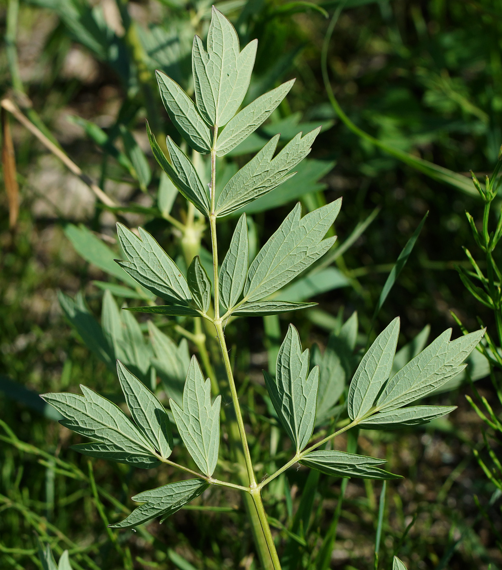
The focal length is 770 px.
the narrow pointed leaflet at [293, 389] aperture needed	1.5 centimeters
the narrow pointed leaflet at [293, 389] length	4.0 centimeters
